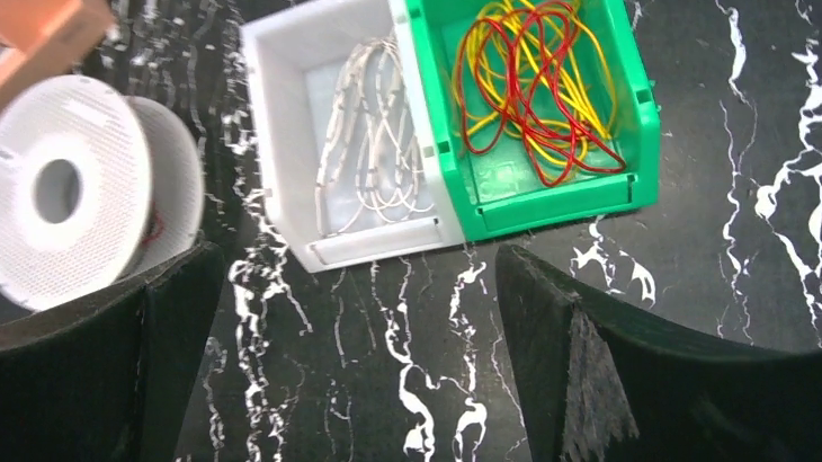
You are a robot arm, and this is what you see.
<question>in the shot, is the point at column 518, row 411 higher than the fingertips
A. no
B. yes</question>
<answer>A</answer>
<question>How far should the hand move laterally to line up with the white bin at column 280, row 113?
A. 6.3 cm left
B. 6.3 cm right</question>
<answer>A</answer>
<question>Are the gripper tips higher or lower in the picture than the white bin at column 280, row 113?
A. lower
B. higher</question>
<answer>A</answer>
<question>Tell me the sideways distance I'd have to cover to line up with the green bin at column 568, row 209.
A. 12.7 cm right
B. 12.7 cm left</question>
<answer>A</answer>
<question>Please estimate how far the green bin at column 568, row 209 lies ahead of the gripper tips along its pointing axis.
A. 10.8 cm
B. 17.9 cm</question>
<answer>A</answer>
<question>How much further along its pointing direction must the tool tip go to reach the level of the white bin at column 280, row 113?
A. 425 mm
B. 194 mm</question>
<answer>B</answer>
